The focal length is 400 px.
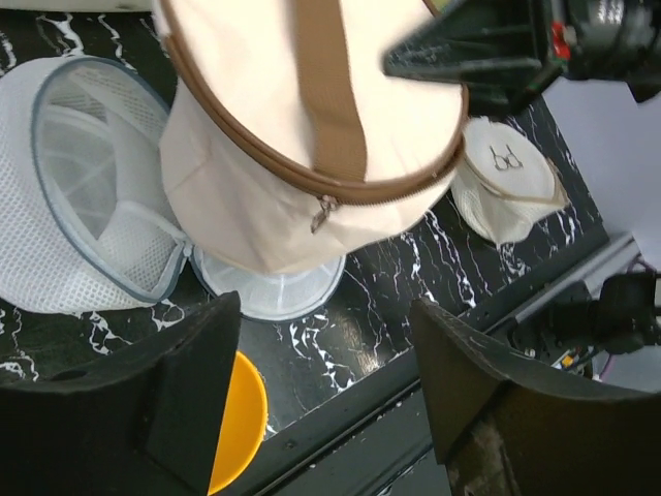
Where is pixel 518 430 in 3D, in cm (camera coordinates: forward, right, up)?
(6.2, 2.9, -2.8)

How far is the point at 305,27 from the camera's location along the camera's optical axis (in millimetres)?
184

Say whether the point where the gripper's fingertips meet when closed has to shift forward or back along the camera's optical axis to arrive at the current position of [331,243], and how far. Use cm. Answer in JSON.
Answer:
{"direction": "forward", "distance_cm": 6.0}

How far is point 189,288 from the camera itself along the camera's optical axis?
14.46 inches

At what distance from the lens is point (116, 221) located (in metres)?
0.32

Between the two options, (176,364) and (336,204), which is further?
(336,204)

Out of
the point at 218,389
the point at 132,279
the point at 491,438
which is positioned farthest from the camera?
the point at 132,279

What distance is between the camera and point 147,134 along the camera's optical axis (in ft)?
1.15

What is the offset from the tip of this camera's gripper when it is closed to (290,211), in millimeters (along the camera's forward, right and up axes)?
(37, -17, 38)

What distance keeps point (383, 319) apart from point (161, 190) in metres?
0.27

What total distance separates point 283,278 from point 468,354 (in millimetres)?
319

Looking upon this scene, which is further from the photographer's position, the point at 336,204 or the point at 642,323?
the point at 642,323

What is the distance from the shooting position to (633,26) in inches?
8.80

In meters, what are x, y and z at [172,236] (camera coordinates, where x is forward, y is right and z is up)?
(0.350, -0.139, 0.014)

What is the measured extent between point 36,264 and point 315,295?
0.24 metres

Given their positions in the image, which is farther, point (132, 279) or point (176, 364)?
point (132, 279)

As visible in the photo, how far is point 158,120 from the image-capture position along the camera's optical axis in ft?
1.12

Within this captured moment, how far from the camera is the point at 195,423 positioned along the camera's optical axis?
9.9 cm

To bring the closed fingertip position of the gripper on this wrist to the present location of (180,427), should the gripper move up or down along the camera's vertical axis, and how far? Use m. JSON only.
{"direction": "down", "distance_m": 0.020}

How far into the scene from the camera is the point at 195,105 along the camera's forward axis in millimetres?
178

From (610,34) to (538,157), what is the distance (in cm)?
38.6

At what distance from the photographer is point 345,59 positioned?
190 mm

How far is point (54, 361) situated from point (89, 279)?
0.08 metres

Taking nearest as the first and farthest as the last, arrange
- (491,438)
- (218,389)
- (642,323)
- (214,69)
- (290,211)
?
1. (491,438)
2. (218,389)
3. (214,69)
4. (290,211)
5. (642,323)

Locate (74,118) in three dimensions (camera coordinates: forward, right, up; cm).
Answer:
(34.4, -22.2, 11.5)

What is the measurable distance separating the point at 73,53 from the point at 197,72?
1.023 feet

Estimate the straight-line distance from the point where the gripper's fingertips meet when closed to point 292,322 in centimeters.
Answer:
26.4
